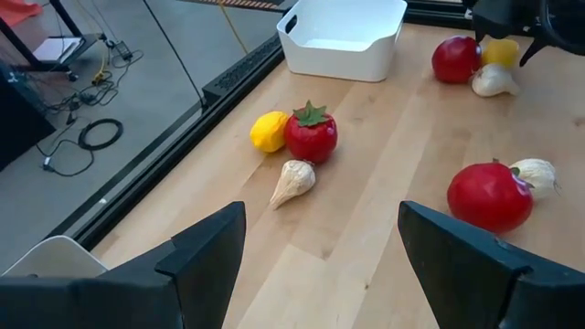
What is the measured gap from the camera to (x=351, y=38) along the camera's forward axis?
57.4cm

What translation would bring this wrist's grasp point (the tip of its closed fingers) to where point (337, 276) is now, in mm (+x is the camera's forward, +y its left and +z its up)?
(184, -32, -89)

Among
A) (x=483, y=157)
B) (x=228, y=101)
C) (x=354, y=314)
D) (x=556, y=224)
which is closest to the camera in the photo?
(x=354, y=314)

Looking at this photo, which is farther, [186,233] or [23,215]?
[23,215]

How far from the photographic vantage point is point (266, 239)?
329mm

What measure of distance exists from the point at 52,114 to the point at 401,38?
2.401 meters

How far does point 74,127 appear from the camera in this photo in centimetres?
193.0

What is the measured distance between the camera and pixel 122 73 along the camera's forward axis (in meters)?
2.334

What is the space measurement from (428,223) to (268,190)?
298 mm

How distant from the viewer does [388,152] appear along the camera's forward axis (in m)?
0.390

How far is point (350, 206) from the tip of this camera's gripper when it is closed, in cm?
24.2

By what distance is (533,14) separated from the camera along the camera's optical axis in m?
0.336

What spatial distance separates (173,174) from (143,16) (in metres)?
3.358

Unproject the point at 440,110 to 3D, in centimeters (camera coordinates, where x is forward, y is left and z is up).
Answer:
(43.0, -21.2, 8.4)

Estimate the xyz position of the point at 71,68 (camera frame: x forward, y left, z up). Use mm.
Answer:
(2409, 1836, 810)

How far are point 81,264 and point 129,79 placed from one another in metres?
2.354

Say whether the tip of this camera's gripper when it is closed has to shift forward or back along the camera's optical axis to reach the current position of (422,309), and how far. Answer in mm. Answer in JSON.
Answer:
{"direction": "forward", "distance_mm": 155}

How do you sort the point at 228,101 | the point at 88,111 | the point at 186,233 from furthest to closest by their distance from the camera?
the point at 88,111
the point at 228,101
the point at 186,233

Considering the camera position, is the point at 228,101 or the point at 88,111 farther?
the point at 88,111

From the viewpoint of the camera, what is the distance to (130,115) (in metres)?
1.949

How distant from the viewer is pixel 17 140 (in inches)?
70.33

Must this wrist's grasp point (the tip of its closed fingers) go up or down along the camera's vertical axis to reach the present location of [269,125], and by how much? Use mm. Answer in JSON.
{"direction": "up", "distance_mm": 74}

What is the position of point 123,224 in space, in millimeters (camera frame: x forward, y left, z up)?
(368, 214, -71)

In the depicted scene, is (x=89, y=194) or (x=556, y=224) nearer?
(x=556, y=224)

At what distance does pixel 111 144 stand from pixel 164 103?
1.418ft

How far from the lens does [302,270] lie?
30.1 centimetres

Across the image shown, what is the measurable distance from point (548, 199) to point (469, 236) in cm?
33.6
